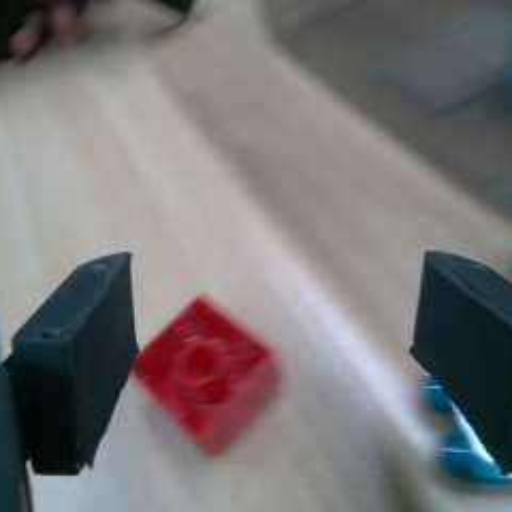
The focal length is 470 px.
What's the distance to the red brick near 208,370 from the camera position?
About 13.6 cm.
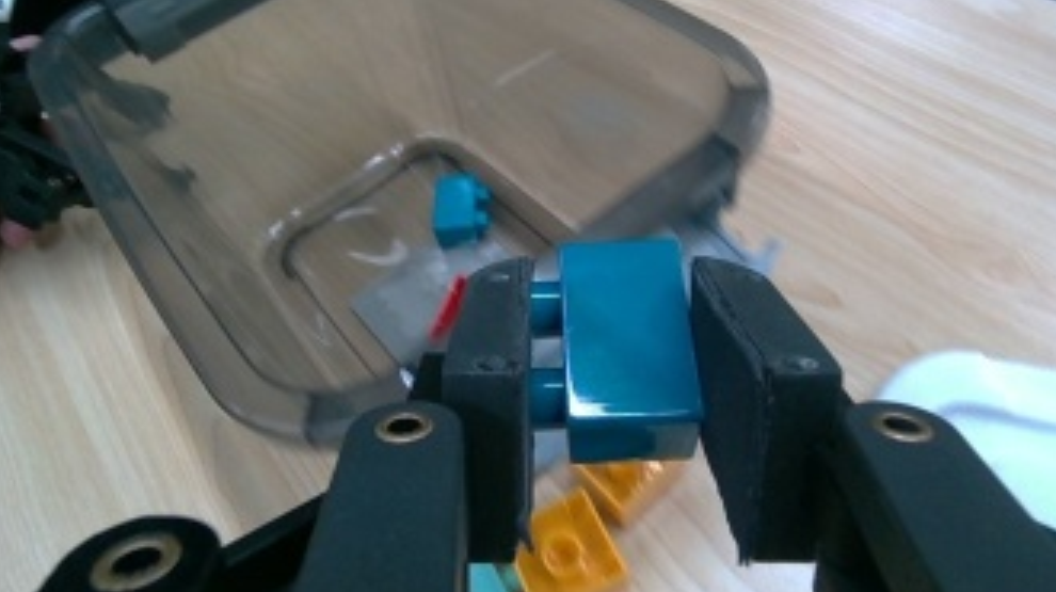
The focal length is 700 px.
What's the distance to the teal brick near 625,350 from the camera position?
About 9.5 cm.
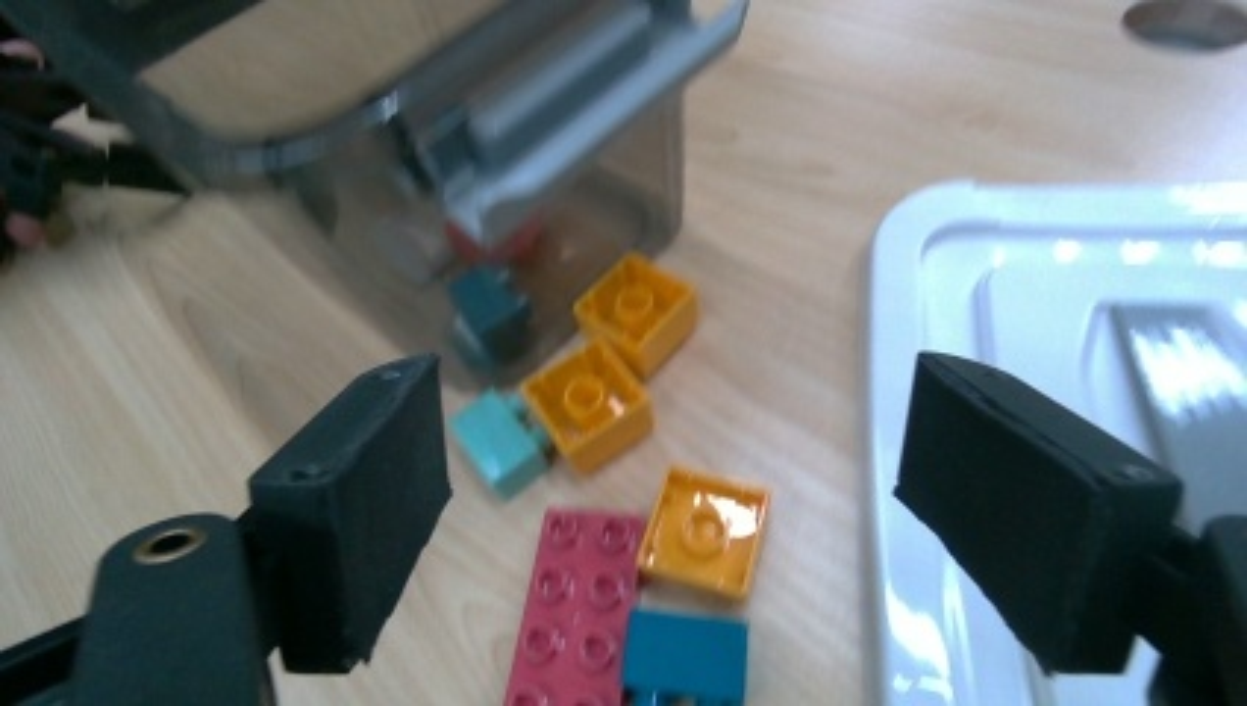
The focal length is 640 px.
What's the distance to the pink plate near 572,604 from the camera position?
About 18.0 cm.
